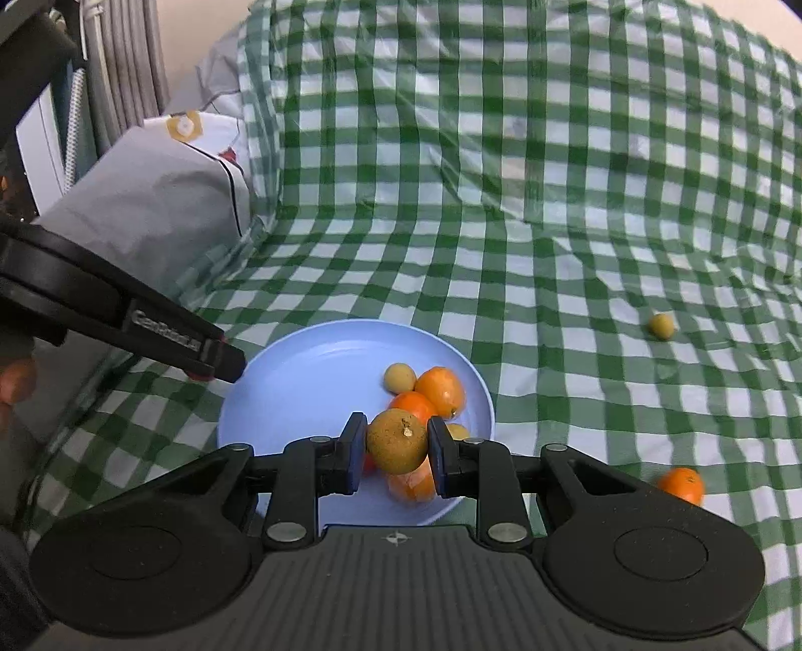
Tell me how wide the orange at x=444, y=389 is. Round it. 4 centimeters.
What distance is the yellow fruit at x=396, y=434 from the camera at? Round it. 13 centimeters.
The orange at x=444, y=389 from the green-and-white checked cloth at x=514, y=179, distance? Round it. 34 centimeters.
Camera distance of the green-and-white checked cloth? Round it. 46 centimeters.
